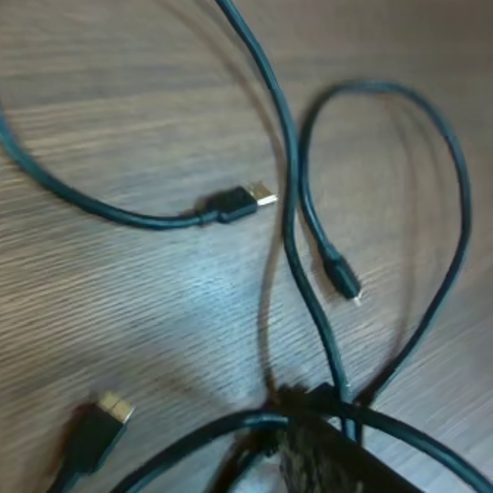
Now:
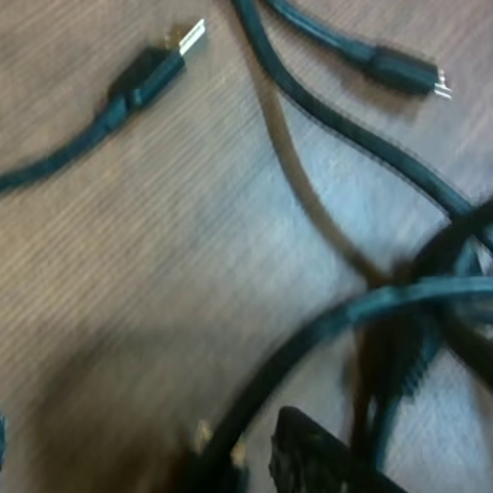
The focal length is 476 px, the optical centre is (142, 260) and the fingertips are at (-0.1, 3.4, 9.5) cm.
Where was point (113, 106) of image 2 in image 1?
[210, 210]
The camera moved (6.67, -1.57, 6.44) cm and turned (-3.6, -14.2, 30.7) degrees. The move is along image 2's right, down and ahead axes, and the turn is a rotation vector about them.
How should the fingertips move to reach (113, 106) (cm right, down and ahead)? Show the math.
Match in image 1: (210, 210)
Lens distortion: small
Corrected for the turn = (210, 210) rotated by (3.6, 14.2, -30.7) degrees = (286, 115)
Parallax in x = 286 − 113 = 173 px
Pixels from centre = 286 − 142 = 144 px
Depth = (focal length × move right − pixels from centre × move ahead) / parallax = (476 × 6.67 − 144 × 6.44) / 173 = (3174.92 − 927.36) / 173 = 2247.56 / 173 = 13.0 cm
Right of the camera = (x − centre x) × depth / focal length = (113 − 142) × 13.0 / 476 = -0.8 cm
Down from the camera = (y − centre y) × depth / focal length = (106 − 260) × 13.0 / 476 = -4.2 cm
From the fingertips = (right, down, depth) − fingertips = (-0.8, -4.2, 13.0) − (-0.1, 3.4, 9.5) = (-0.7, -7.6, 3.5) cm
Would the fingertips close on that exact spot? no
